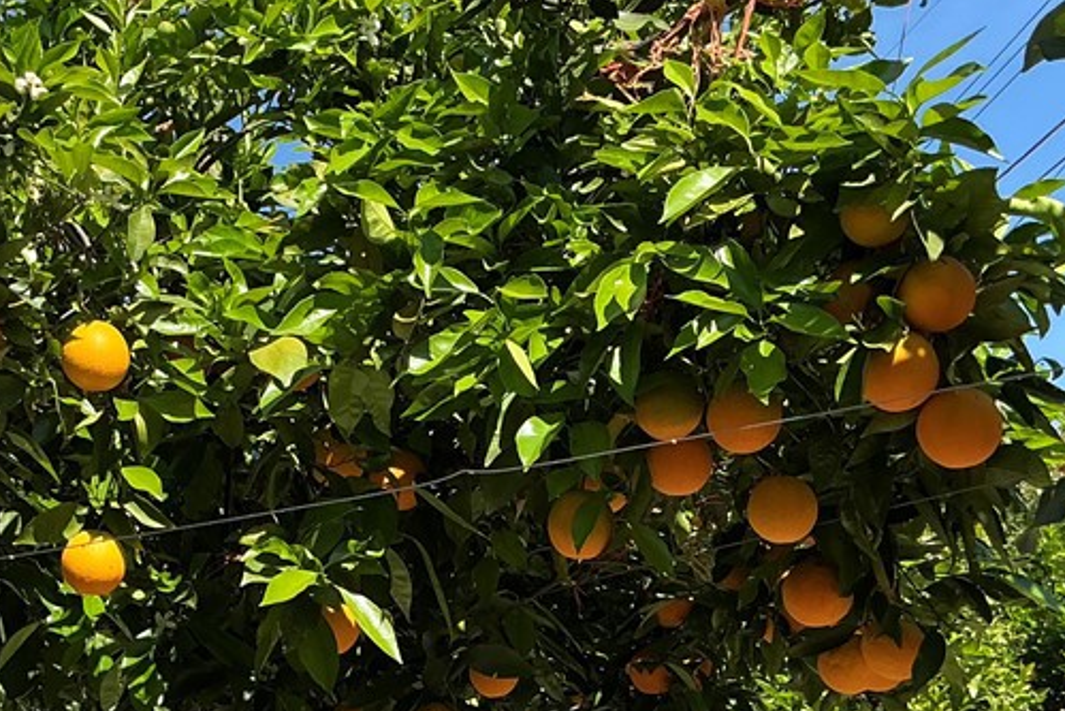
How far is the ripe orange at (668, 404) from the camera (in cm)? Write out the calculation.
Opposite edges: (633, 408), (703, 408)
True size ≈ 8.1 cm
Size in the image = 703 - 633 = 70 px
Focal length ≈ 1770 px
Distance = focal length × true size / size in the image = 1770 × 8.1 / 70 = 204.8 cm
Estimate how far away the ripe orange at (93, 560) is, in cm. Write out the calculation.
Opposite edges: (59, 564), (126, 564)
True size ≈ 8.3 cm
Size in the image = 126 - 59 = 67 px
Distance = focal length × true size / size in the image = 1770 × 8.3 / 67 = 219.3 cm
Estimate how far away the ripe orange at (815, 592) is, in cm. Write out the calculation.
Opposite edges: (780, 597), (851, 597)
True size ≈ 8.1 cm
Size in the image = 851 - 780 = 71 px
Distance = focal length × true size / size in the image = 1770 × 8.1 / 71 = 201.9 cm
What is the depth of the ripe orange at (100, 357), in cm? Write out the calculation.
Opposite edges: (96, 320), (96, 394)
True size ≈ 8.6 cm
Size in the image = 394 - 320 = 74 px
Distance = focal length × true size / size in the image = 1770 × 8.6 / 74 = 205.7 cm
